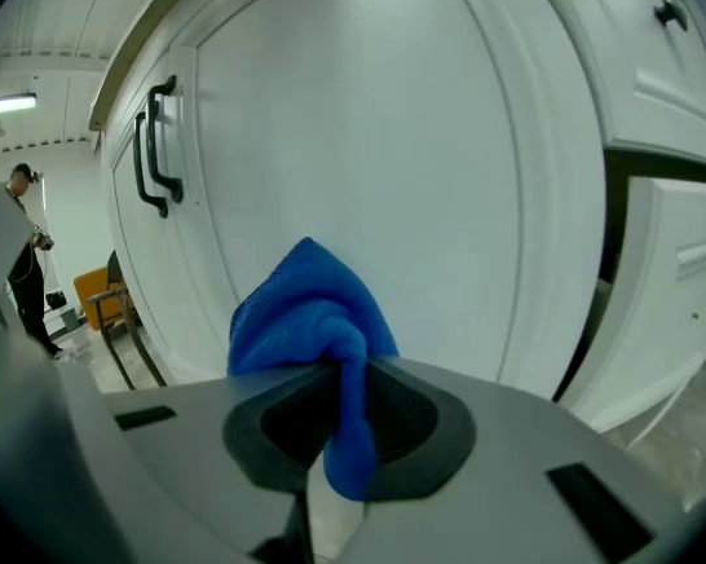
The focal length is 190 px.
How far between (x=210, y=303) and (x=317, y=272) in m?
0.146

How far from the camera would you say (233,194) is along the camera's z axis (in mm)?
113

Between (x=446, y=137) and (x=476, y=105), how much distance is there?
0.022 m

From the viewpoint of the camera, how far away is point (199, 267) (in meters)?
0.156

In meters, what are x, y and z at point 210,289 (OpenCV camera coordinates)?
(-0.136, 0.010, 0.164)

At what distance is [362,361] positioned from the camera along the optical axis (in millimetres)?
102

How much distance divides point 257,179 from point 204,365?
0.975 feet

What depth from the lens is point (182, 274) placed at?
6.82 inches

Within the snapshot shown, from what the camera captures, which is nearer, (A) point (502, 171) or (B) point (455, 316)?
(A) point (502, 171)

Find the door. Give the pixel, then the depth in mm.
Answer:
(382, 127), 74 mm

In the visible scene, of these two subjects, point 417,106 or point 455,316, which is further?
point 455,316

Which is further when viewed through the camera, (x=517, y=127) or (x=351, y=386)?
(x=351, y=386)

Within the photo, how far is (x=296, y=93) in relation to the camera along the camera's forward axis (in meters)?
0.074

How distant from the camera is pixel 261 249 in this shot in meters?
0.124

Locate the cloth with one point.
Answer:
(309,321)

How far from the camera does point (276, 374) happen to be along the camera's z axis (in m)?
0.084

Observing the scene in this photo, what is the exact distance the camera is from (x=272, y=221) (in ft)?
0.371

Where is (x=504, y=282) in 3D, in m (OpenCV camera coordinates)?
(0.080, 0.002, 0.088)

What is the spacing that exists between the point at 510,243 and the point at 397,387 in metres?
0.085
